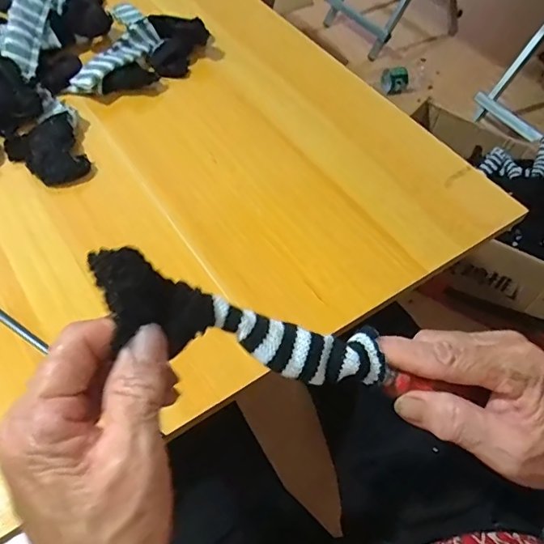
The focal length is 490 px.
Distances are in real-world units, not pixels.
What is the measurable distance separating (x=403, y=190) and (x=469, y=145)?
691 millimetres

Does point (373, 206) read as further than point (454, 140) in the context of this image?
No

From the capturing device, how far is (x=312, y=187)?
47.9cm

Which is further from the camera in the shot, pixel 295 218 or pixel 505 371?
pixel 295 218

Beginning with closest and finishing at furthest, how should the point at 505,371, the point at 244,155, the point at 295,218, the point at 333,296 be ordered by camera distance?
the point at 505,371 → the point at 333,296 → the point at 295,218 → the point at 244,155

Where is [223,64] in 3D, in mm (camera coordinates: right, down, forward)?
(-57, -247, 583)

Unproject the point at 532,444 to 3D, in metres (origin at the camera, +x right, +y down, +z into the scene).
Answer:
(0.129, 0.086, 0.244)

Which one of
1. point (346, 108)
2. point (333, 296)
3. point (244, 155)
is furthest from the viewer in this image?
point (346, 108)

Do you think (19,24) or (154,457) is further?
(19,24)

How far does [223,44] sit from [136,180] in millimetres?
254

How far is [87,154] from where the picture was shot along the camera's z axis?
48.4cm

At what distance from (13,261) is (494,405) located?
1.222 ft

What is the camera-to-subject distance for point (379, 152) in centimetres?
50.3

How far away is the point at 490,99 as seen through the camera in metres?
1.27

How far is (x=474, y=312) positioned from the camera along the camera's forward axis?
3.128 ft

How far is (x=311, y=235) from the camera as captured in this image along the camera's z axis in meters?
0.44

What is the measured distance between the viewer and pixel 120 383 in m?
0.20

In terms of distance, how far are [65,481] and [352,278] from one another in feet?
0.94

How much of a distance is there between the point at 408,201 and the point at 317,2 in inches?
53.03

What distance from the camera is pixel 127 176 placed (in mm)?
469

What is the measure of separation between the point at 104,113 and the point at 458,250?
384 millimetres

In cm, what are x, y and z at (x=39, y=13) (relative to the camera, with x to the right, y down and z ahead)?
(-25.4, -28.3, 53.7)

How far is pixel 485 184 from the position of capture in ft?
1.62
